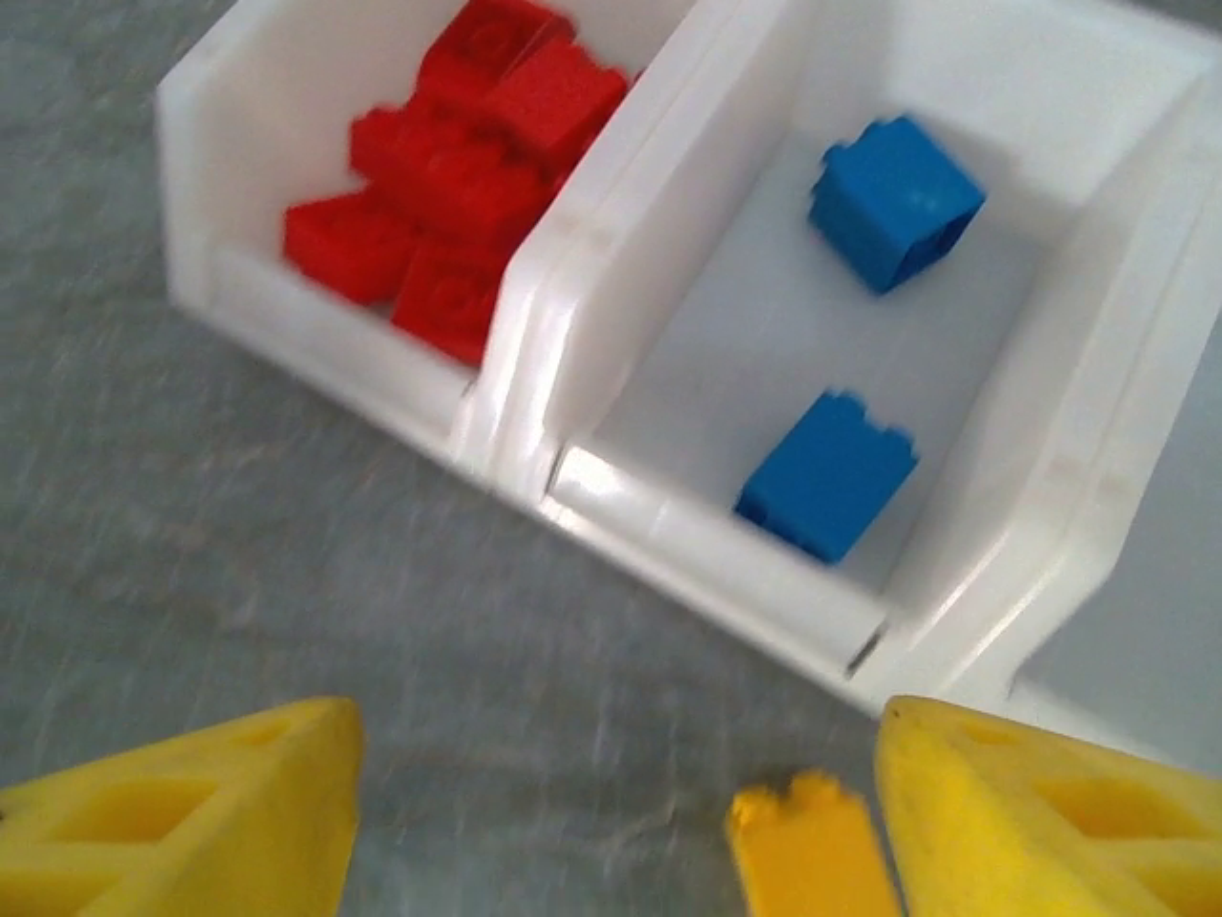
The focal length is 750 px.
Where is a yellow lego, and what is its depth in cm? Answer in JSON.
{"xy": [808, 854], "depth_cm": 17.5}
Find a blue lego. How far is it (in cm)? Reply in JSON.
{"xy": [892, 209], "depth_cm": 22.3}
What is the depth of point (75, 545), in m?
0.238
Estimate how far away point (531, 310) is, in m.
0.174
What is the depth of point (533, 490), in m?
0.199
